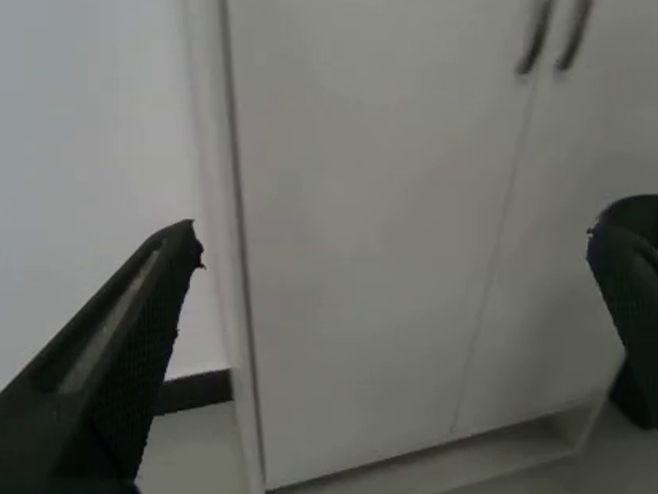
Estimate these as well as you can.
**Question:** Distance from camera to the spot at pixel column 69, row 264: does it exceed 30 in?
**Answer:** No

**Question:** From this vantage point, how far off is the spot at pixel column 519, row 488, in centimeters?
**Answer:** About 71.0 cm

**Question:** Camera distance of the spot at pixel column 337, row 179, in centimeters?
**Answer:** About 37.0 cm

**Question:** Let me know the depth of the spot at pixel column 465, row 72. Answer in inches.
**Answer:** About 14.3 in

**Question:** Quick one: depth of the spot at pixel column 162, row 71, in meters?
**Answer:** About 0.534 m

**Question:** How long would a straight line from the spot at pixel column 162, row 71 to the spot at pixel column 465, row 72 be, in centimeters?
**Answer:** About 32.0 cm

